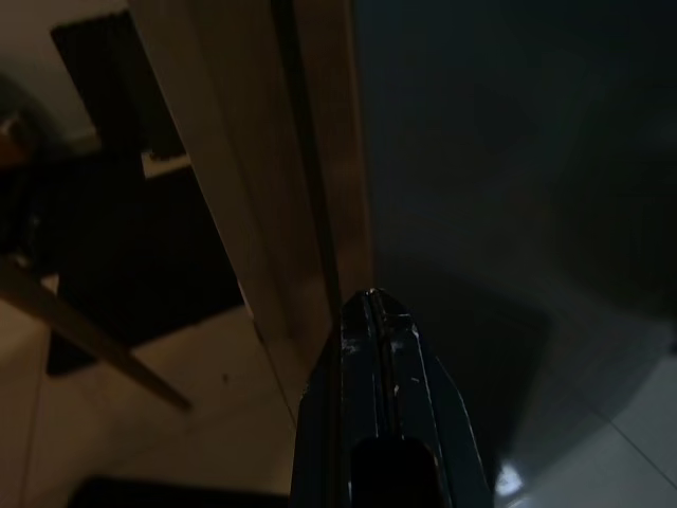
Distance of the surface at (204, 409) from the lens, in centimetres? 91.4 centimetres
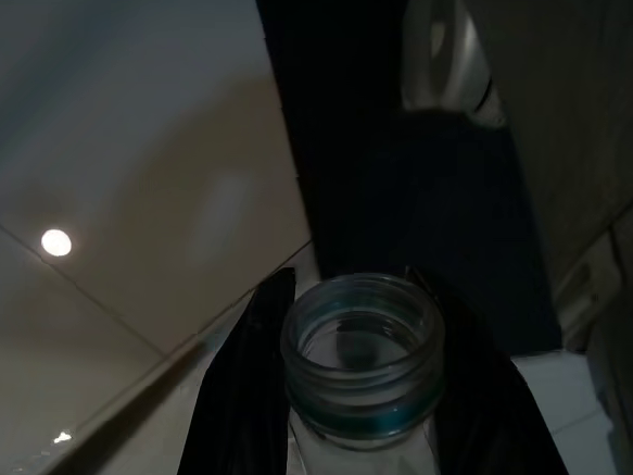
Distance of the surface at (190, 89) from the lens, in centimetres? 53.9 centimetres
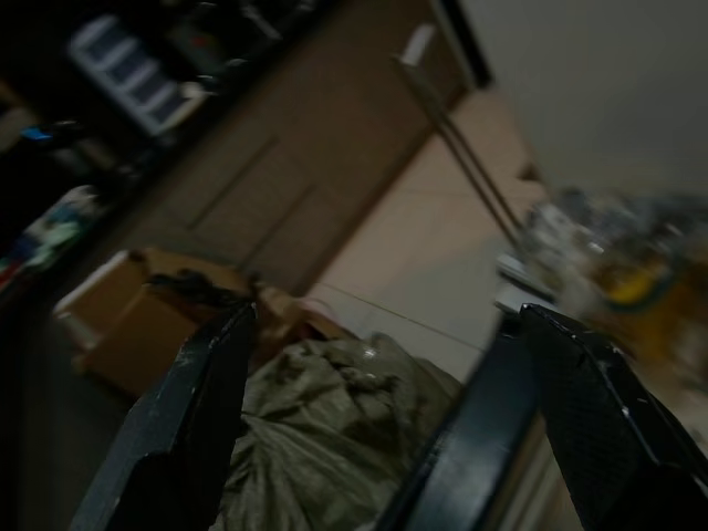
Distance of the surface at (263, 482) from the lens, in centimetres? 75.7 centimetres
